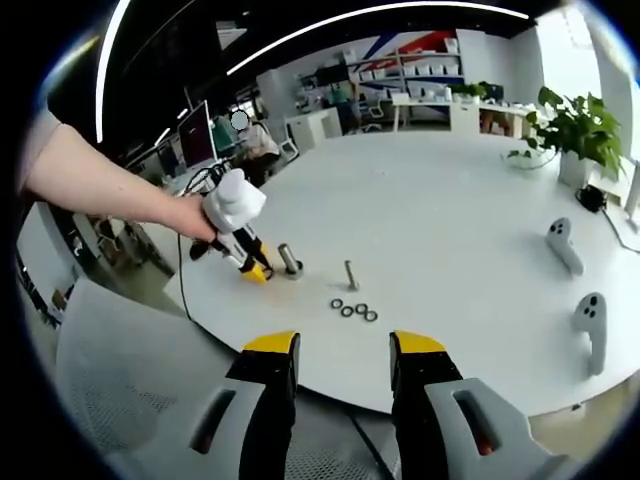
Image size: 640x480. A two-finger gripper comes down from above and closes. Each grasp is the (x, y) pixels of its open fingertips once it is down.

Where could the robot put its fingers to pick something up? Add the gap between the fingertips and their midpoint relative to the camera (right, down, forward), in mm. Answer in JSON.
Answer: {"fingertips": [[281, 271], [296, 248]], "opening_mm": 55, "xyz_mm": [-80, 32, 363]}

